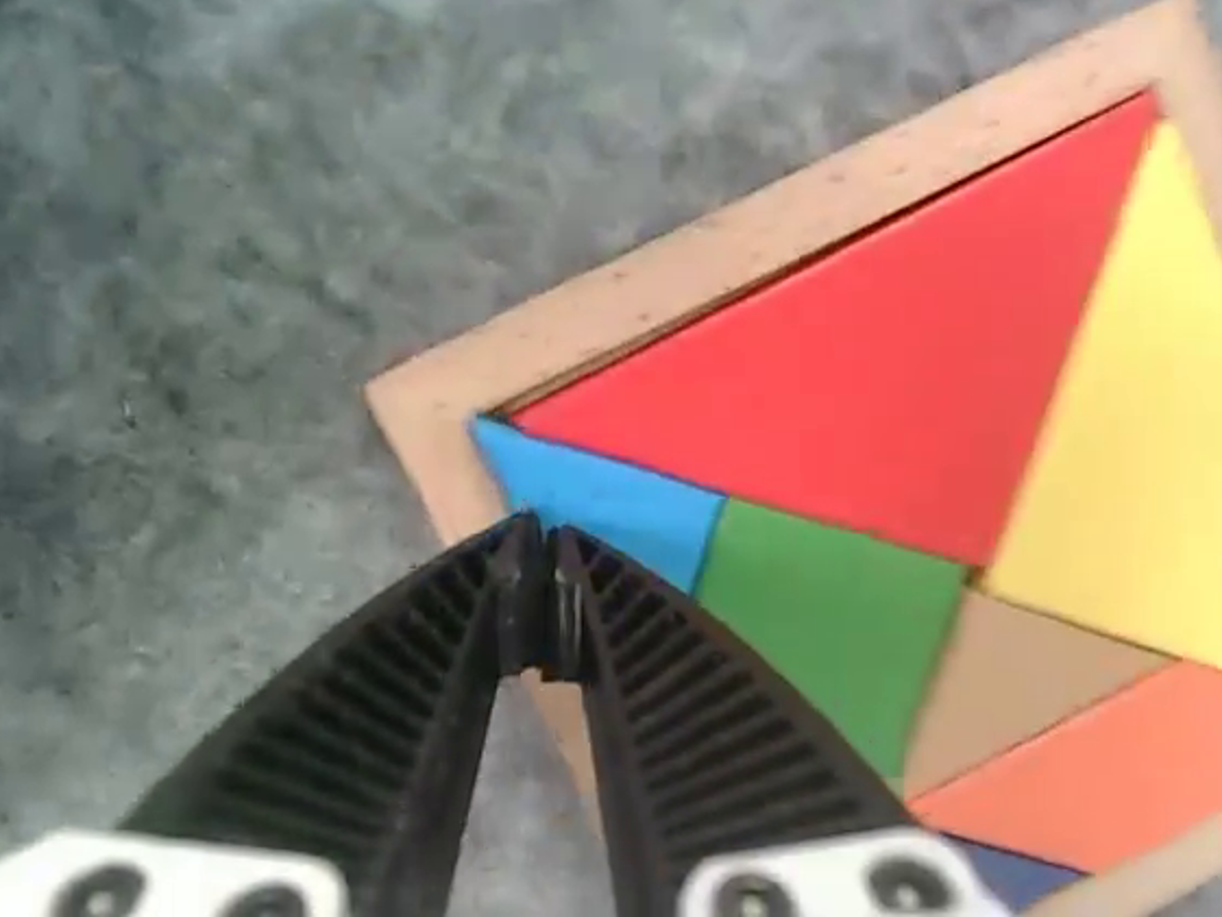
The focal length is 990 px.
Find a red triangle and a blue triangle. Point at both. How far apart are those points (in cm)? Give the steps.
Red triangle: at (868, 395), depth ≈ 13.0 cm
Blue triangle: at (656, 519), depth ≈ 12.8 cm
Difference across the image ≈ 3.2 cm
Depth difference = 13.0 - 12.8 = 0.2 cm
Distance = sqrt(difference across the image^2 + depth difference^2) = sqrt(3.2^2 + 0.2^2) = 3.2 cm
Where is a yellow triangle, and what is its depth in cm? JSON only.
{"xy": [1144, 536], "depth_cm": 13.6}
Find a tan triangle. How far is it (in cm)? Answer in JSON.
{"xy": [1018, 667], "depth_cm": 13.7}
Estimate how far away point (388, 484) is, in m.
0.13
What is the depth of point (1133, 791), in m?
0.14
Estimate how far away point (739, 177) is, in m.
0.13
